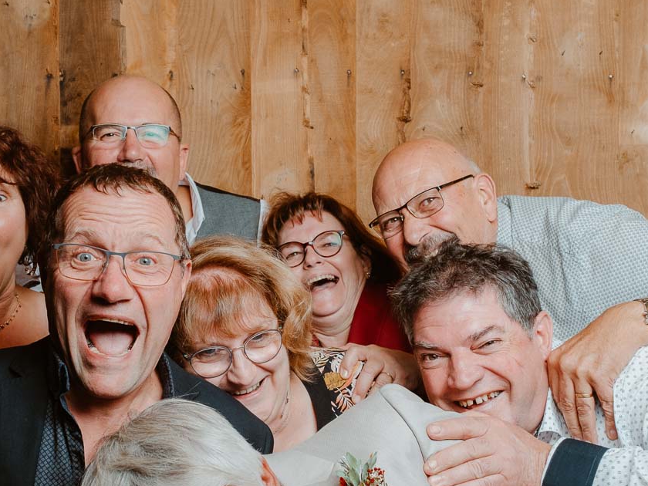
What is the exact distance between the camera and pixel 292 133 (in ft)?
11.7

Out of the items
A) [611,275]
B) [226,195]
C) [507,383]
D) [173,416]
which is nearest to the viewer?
[173,416]

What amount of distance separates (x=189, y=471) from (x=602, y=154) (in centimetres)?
253

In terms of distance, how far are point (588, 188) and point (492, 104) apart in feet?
1.64

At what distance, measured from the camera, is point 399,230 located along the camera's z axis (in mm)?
2710

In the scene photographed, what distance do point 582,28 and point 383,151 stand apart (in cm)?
90

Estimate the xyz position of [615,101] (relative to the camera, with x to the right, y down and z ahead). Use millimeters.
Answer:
(1131, -549, 3559)

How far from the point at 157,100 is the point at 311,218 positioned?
63cm

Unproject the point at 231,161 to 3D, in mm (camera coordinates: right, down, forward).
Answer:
(-373, -328, 3545)

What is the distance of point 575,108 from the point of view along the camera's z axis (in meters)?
3.56

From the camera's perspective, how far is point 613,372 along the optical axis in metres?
2.04

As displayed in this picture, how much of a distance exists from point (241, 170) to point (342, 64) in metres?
0.59

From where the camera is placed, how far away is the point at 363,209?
3.61m

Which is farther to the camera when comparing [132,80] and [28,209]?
[132,80]

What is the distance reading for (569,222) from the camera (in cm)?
271

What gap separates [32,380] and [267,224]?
1316mm

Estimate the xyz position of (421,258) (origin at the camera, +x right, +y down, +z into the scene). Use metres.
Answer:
(0.28, 0.05, 2.55)

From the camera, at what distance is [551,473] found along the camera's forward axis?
1799 millimetres

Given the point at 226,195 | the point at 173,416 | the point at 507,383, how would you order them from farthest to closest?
the point at 226,195 → the point at 507,383 → the point at 173,416

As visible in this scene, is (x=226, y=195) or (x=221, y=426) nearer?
(x=221, y=426)

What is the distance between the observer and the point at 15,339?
2.37 meters

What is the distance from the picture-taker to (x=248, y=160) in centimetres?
355
